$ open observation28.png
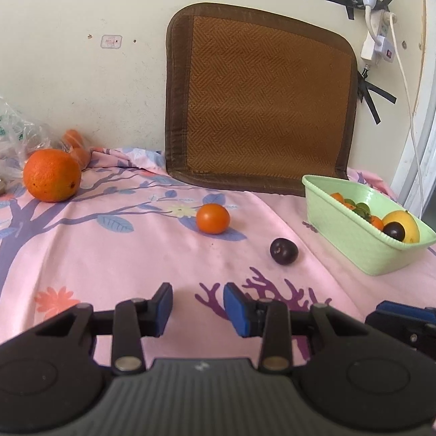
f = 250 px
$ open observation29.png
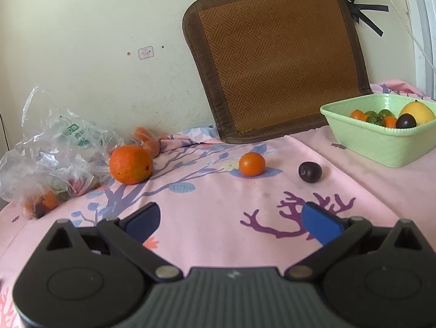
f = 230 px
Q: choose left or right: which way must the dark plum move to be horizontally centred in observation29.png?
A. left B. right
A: A
